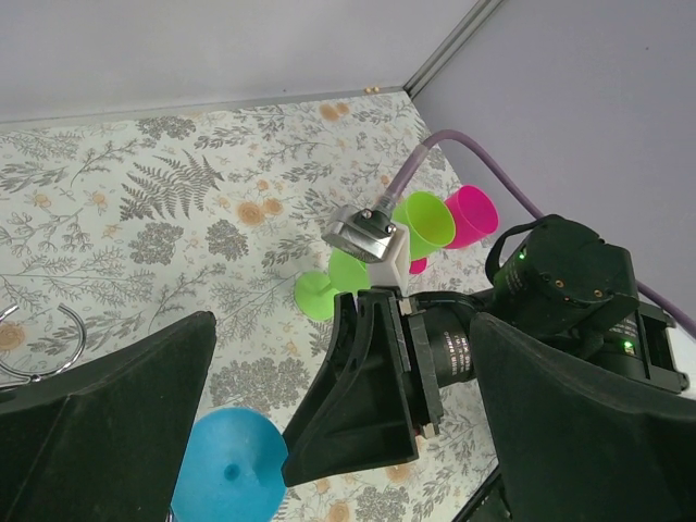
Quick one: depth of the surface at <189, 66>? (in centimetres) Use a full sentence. The surface at <189, 66> sits 57.8 cm from the camera.
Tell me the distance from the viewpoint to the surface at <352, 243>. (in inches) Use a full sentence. Looking through the camera, the surface at <352, 243> is about 10.4 in away.
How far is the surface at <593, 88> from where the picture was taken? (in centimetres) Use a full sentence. The distance between the lens and the surface at <593, 88> is 74.5 cm.
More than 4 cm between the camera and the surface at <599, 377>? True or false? true
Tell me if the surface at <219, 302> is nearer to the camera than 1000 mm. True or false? true
